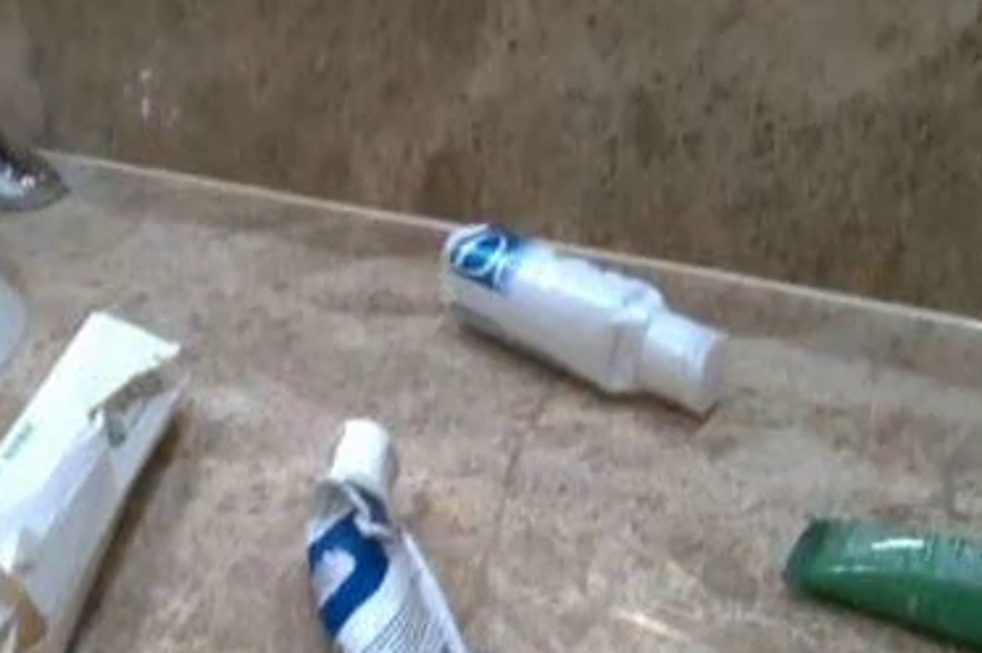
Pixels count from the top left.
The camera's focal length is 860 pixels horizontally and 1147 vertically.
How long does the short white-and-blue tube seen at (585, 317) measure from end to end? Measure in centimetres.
Approximately 13.1 centimetres.
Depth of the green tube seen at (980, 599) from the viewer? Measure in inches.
Approximately 9.6 inches.
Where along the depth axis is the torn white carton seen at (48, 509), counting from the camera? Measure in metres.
Approximately 0.273 metres.
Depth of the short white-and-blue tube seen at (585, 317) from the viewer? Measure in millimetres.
Approximately 345 millimetres.
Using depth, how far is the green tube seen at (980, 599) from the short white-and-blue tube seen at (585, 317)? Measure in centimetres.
Approximately 15.8 centimetres.
